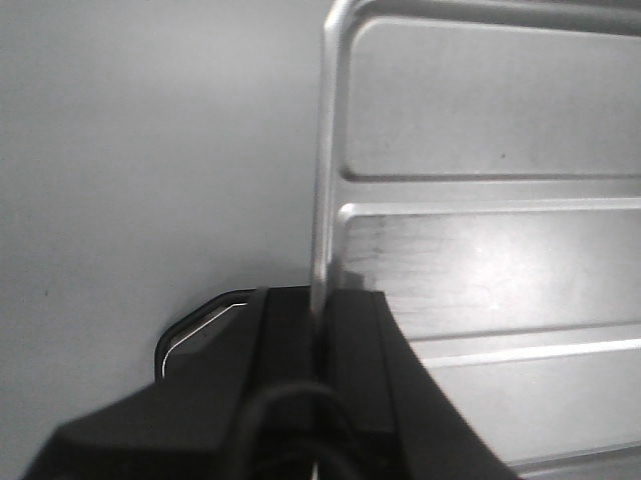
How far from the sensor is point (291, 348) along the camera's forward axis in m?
0.10

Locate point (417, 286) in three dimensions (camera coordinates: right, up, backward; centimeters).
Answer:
(3.2, -2.0, -14.6)

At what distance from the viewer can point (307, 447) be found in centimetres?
8.0

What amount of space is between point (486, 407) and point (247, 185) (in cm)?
88.1

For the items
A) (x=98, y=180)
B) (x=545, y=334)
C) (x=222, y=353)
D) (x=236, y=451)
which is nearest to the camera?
(x=236, y=451)

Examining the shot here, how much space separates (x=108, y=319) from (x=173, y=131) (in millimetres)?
392

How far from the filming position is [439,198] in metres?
0.14

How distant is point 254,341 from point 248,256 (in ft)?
3.08

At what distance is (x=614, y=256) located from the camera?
0.16 m

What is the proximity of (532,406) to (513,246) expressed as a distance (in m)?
0.06

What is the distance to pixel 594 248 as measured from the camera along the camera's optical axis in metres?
0.16

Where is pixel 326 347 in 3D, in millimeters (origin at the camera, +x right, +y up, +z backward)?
(4, -26, -101)

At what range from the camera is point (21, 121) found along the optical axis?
1000mm

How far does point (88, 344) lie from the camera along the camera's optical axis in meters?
0.98

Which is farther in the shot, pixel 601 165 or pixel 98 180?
pixel 98 180

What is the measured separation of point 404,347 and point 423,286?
54 millimetres

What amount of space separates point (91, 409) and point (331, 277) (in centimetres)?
105.7

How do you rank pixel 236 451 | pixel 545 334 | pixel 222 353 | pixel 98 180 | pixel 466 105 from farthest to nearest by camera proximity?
1. pixel 98 180
2. pixel 545 334
3. pixel 466 105
4. pixel 222 353
5. pixel 236 451

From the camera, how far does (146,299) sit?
98.8cm

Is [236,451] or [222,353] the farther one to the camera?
[222,353]

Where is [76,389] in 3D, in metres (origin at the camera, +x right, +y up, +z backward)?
(-0.460, -0.340, -0.990)

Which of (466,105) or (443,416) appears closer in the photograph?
(443,416)

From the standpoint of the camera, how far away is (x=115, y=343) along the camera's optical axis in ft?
3.24
